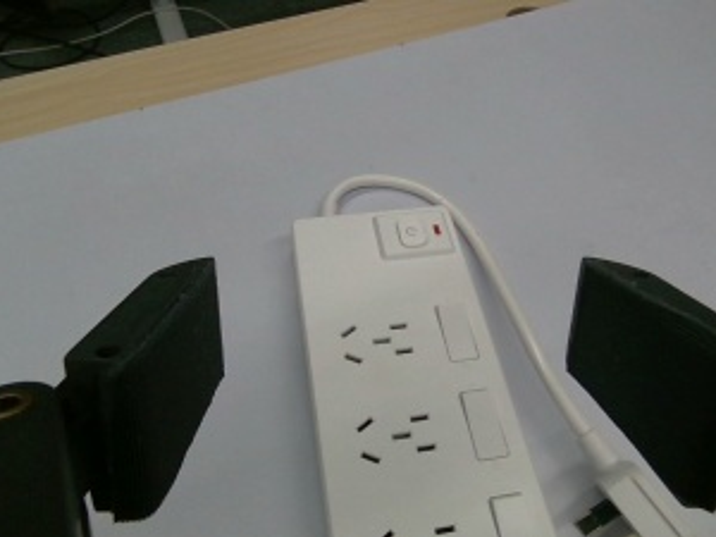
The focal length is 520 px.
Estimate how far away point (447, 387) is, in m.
0.227
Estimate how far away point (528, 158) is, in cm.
34.0
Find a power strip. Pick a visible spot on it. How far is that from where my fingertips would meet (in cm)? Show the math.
Where the fingertips would meet: pixel (409, 316), depth ≈ 11.2 cm
Power strip: pixel (430, 483), depth ≈ 20.5 cm
Forward = object depth - fingertip depth = 20.5 - 11.2 = 9.3 cm
Right of the fingertips ≈ 1.7 cm
Down from the fingertips ≈ 7.2 cm
Straight-line distance = sqrt(forward^2 + right^2 + down^2) = sqrt(9.3^2 + 1.7^2 + 7.2^2) = 11.9 cm
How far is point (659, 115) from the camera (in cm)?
36.8
